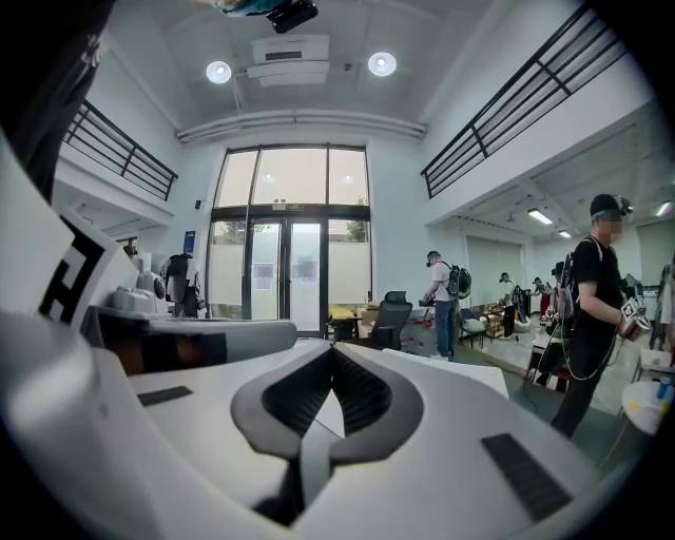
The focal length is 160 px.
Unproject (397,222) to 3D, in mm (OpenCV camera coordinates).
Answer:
(1250, -898, 3059)

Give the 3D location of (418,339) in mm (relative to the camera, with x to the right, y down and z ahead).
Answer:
(1297, 1150, 2211)

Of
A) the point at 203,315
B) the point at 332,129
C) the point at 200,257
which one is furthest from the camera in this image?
the point at 332,129

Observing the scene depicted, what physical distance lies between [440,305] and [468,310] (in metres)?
1.68

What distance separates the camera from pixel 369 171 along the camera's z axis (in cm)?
322.1

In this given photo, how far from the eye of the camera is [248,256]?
9.891 feet

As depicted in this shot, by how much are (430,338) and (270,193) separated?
405.4cm

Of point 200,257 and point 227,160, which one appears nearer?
point 200,257

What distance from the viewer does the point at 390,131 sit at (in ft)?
10.09

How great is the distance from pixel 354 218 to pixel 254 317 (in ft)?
9.60

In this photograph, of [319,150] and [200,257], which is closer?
[200,257]

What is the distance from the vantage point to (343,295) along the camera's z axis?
314.7cm

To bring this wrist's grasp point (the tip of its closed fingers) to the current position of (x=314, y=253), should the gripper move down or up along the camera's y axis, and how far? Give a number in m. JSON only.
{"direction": "up", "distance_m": 0.303}

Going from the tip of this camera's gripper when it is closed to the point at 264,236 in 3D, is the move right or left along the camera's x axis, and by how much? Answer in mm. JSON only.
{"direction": "left", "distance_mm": 1465}

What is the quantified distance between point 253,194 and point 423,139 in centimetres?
427.9

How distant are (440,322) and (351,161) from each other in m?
3.77

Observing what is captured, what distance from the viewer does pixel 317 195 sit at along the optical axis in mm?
3225

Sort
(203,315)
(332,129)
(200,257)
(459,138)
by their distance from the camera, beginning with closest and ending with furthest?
(459,138) → (203,315) → (200,257) → (332,129)

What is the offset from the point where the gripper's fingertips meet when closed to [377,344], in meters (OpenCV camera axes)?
(0.507, 0.895, 1.671)

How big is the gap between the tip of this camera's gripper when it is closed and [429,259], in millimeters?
2776

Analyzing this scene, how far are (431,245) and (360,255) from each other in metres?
1.56

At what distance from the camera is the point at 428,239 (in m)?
3.06

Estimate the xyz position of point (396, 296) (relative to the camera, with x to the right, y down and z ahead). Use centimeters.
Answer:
(81.5, 41.7, 205.0)

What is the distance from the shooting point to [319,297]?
10.174 feet

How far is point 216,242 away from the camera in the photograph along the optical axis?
2984 millimetres

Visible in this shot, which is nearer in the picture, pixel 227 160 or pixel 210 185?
pixel 210 185

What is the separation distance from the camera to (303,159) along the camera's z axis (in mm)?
3285
